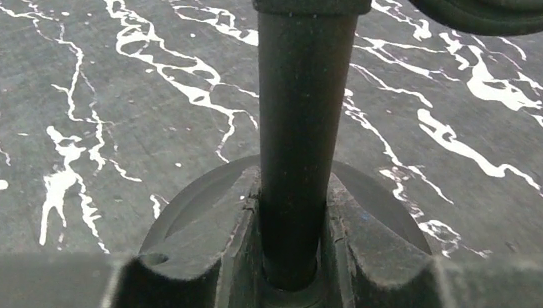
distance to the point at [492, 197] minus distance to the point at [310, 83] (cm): 11.9
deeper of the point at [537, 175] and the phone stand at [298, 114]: point at [537, 175]
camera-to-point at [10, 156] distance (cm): 20.6
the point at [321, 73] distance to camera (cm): 7.2
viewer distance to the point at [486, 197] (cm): 19.3
